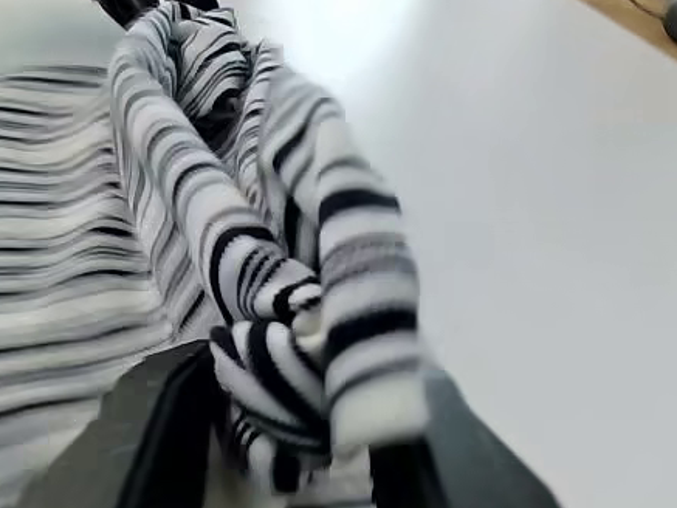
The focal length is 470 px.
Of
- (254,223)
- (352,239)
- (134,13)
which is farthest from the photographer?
(134,13)

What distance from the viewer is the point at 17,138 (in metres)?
0.197

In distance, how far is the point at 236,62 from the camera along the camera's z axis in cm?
15.8

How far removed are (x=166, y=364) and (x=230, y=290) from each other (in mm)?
18

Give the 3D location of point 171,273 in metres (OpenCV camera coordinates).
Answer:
(-0.046, 0.005, 0.127)

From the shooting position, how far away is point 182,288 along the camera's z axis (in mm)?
121

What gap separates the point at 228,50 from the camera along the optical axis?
16.2cm

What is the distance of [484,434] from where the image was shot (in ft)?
0.203

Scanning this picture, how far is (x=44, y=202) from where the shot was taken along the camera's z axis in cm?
17.0

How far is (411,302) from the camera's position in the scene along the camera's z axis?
0.206 ft

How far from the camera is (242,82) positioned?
15.2cm

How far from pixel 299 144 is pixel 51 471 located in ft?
0.223

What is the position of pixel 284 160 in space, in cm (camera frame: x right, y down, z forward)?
(-1.1, -1.8, 9.4)

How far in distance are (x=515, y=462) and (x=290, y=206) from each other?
2.25 inches

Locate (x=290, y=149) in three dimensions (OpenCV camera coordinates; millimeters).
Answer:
(-9, -20, 94)

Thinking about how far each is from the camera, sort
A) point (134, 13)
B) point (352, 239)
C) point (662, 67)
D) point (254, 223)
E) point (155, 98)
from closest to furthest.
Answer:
1. point (352, 239)
2. point (254, 223)
3. point (155, 98)
4. point (134, 13)
5. point (662, 67)

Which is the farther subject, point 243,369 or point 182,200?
point 182,200

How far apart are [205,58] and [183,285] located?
0.274ft

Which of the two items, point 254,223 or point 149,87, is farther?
point 149,87

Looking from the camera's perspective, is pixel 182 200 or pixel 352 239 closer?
pixel 352 239

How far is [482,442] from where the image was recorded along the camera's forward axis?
0.061 metres

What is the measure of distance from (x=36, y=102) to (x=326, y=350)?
0.224 meters
